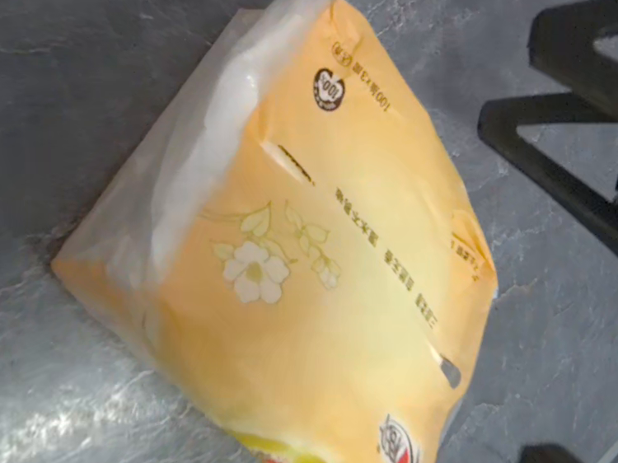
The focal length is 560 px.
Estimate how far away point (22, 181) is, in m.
0.135
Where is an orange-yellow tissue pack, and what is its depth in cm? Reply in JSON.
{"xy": [276, 251], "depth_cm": 12.9}
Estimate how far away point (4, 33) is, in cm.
13.2
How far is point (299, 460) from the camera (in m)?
0.134
